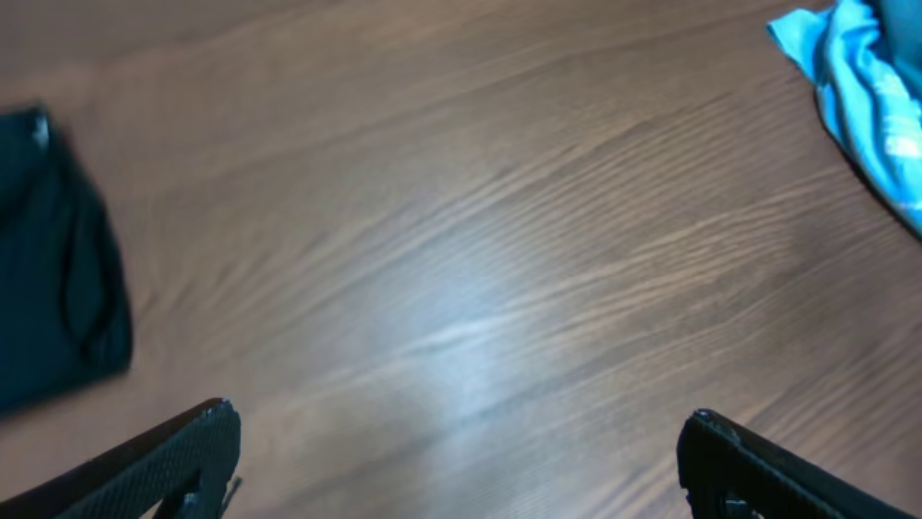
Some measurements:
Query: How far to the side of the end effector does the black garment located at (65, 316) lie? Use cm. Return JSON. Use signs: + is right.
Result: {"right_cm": -28.2}
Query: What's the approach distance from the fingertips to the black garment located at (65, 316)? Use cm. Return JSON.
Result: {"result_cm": 20.6}
